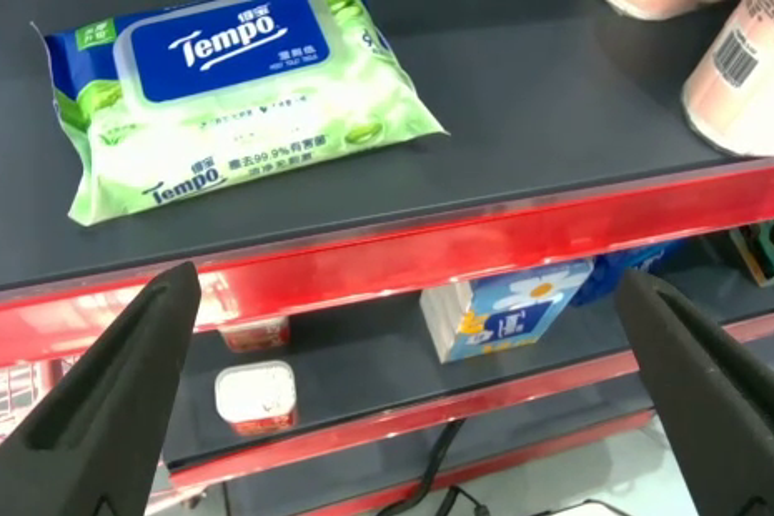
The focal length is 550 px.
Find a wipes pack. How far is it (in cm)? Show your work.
Location: (238, 100)
Edge pixels: (64, 131), (387, 46)
Size in pixels = sqrt((387 - 64)^2 + (131 - 46)^2) = 334 px
True size: about 17.9 cm
Depth = focal length * true size / size in pixels = 550 * 17.9 / 334 = 29.5 cm
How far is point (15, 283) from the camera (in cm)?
27.8
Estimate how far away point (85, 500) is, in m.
0.075
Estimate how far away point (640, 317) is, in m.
0.115
